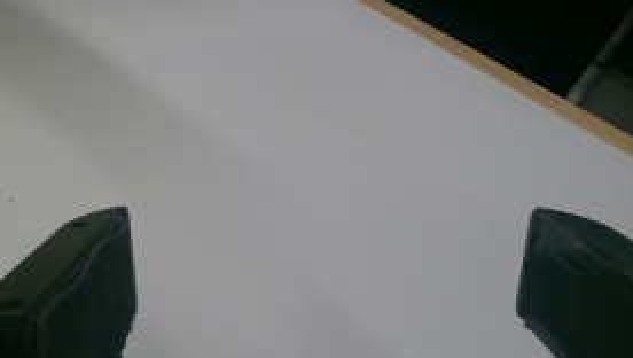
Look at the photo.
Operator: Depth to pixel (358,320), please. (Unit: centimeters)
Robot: about 19.3 cm
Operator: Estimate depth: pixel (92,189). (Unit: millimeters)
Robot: about 204 mm
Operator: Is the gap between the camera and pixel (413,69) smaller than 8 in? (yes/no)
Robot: no
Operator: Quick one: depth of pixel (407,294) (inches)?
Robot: about 8.3 in
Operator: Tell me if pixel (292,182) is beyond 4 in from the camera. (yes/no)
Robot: yes
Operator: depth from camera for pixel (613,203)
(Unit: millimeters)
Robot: about 325 mm
